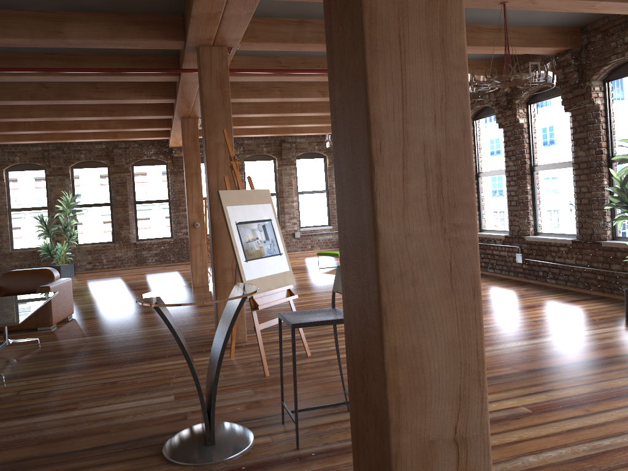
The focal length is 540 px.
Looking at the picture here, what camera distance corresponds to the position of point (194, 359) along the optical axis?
5.13 m

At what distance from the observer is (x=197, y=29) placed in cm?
504

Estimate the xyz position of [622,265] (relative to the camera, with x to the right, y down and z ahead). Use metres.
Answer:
(3.70, 0.66, 6.51)

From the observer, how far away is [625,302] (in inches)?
219

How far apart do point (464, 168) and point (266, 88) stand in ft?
25.0

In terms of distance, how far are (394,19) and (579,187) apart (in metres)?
6.61

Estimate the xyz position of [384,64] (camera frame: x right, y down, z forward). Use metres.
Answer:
(0.18, -0.36, 1.35)

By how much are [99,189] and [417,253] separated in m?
14.0

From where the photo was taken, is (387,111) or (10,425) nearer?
(387,111)

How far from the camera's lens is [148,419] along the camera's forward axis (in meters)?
3.72

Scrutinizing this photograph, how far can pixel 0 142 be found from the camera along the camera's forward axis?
11636 mm

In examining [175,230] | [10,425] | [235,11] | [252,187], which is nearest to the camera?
[10,425]

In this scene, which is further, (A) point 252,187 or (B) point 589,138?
(B) point 589,138

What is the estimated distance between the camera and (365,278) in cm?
142

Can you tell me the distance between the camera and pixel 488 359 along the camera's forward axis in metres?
4.55

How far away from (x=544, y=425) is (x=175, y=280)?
29.3 ft

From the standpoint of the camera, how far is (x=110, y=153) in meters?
14.0

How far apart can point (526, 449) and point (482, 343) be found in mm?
1924

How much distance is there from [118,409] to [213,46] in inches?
140

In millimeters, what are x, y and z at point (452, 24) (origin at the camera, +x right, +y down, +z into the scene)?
(358, -478, 1399)

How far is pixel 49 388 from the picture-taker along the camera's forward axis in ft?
14.9

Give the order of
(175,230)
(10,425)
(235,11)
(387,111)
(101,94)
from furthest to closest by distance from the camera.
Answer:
(175,230), (101,94), (235,11), (10,425), (387,111)

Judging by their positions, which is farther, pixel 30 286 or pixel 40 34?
pixel 30 286
